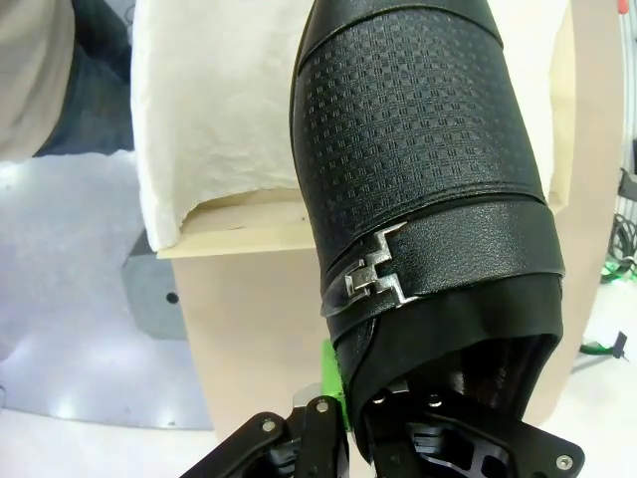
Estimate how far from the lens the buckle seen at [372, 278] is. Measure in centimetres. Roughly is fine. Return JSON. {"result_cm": 10}
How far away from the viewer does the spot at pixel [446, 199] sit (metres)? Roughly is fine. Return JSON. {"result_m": 0.09}
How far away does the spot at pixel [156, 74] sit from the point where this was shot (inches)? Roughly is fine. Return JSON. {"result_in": 8}
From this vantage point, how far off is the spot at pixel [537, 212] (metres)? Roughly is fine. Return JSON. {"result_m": 0.09}
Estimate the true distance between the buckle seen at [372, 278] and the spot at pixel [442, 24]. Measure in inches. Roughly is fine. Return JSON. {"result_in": 3}
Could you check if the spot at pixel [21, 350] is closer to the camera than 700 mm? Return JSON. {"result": false}
